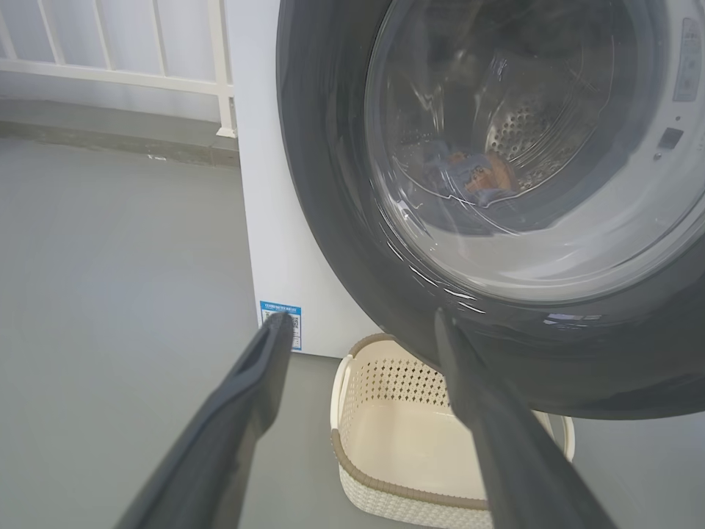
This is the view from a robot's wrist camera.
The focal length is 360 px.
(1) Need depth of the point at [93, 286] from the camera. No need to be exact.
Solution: 75 centimeters
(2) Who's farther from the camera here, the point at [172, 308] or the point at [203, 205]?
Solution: the point at [203, 205]
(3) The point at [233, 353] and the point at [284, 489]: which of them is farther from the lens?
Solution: the point at [233, 353]
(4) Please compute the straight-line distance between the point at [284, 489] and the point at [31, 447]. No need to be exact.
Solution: 35 centimeters
